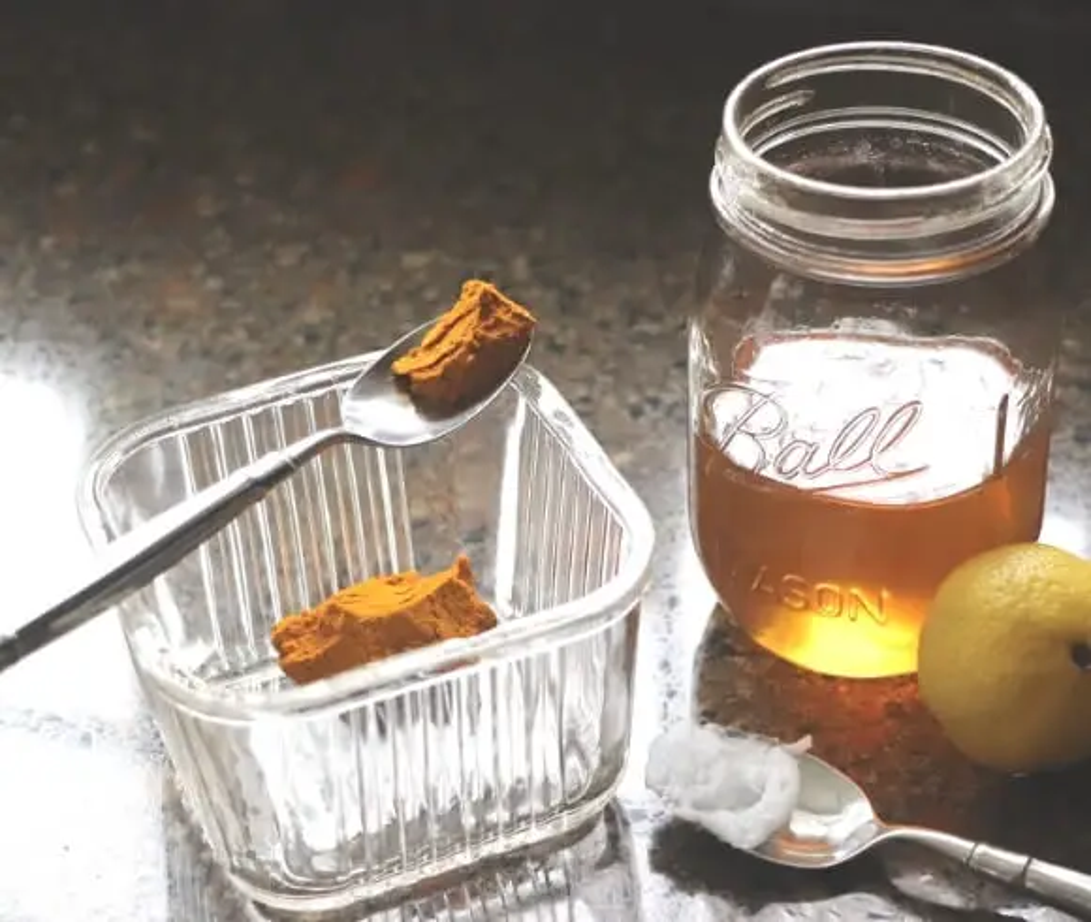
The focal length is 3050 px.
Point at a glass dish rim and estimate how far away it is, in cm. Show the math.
Pixel: (414, 661)
Edge pixels: (81, 525), (646, 571)
Apparent size = sqrt((646 - 81)^2 + (571 - 525)^2) = 567 px
Actual size ≈ 11.1 cm
Depth = focal length * actual size / apparent size = 3050 * 11.1 / 567 = 59.7 cm
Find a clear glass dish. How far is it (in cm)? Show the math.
Pixel: (412, 712)
Edge pixels: (91, 537), (627, 706)
Apparent size = sqrt((627 - 91)^2 + (706 - 537)^2) = 562 px
Actual size ≈ 11.4 cm
Depth = focal length * actual size / apparent size = 3050 * 11.4 / 562 = 61.9 cm
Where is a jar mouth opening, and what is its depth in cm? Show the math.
Pixel: (888, 61)
Edge pixels: (727, 110), (1046, 128)
Apparent size = sqrt((1046 - 727)^2 + (128 - 110)^2) = 320 px
Actual size ≈ 6.6 cm
Depth = focal length * actual size / apparent size = 3050 * 6.6 / 320 = 62.9 cm
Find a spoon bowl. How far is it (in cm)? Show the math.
Pixel: (399, 409)
Edge pixels: (341, 414), (525, 360)
Apparent size = sqrt((525 - 341)^2 + (414 - 360)^2) = 192 px
Actual size ≈ 4.1 cm
Depth = focal length * actual size / apparent size = 3050 * 4.1 / 192 = 65.1 cm
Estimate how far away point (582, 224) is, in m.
0.809
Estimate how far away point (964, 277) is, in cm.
60.8
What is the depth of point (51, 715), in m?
0.656
